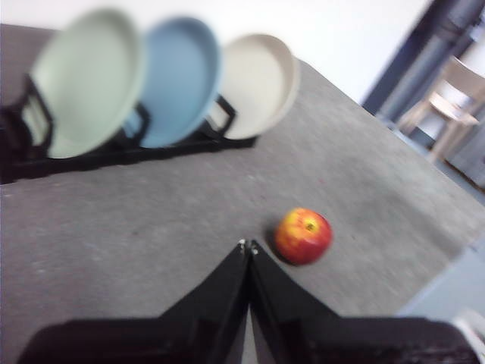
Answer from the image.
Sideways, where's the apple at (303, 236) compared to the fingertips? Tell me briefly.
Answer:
Probably 0.072 metres to the right.
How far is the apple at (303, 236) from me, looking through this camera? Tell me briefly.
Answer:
Roughly 0.445 metres.
